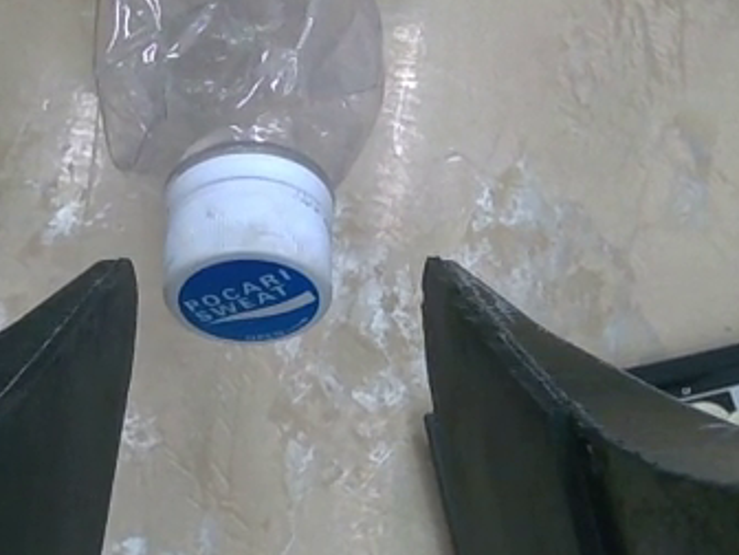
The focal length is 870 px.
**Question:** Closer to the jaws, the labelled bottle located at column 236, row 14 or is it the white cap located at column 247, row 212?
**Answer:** The white cap.

